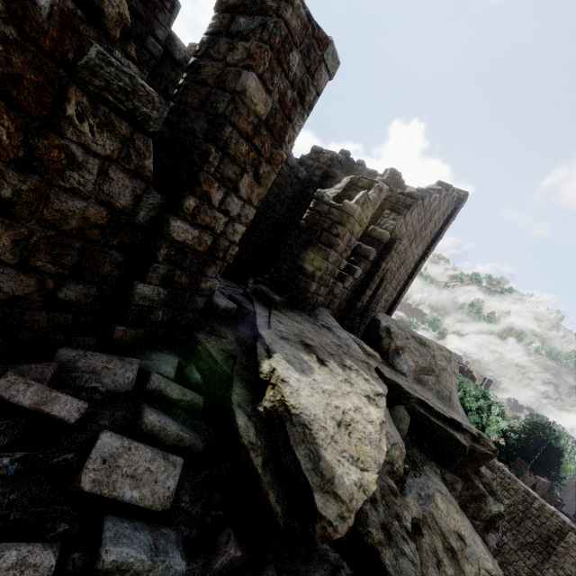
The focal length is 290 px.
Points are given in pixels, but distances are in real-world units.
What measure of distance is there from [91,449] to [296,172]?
12915 millimetres

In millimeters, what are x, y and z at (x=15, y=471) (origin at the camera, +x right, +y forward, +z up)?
(-2258, 2389, -1519)

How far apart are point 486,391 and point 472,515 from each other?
87.8 ft

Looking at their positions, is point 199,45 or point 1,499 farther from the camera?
point 199,45

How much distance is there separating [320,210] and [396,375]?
7.24 m

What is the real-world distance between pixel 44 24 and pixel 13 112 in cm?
73

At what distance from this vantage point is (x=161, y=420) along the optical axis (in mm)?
3260

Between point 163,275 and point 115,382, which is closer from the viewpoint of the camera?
point 115,382

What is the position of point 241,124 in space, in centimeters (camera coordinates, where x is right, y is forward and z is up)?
(-60, 371, 210)

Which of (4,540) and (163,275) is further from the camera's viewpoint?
(163,275)

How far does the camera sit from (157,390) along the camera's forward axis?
3725 mm

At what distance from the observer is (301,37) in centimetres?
373

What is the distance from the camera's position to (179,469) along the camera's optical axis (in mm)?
3072

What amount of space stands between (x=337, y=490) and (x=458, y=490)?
10187 mm

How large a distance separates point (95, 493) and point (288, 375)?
7.93ft

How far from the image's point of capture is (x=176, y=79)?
7.73 m

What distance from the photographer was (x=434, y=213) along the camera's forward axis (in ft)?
54.9

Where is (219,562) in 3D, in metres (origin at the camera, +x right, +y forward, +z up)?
(-0.67, 2.80, -2.66)

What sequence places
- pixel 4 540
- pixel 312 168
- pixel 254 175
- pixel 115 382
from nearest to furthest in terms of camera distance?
pixel 4 540
pixel 115 382
pixel 254 175
pixel 312 168

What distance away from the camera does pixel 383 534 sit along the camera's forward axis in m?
4.68

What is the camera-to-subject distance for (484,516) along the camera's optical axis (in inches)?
448

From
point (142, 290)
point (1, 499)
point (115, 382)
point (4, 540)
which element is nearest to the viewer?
point (4, 540)

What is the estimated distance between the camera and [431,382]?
42.5ft
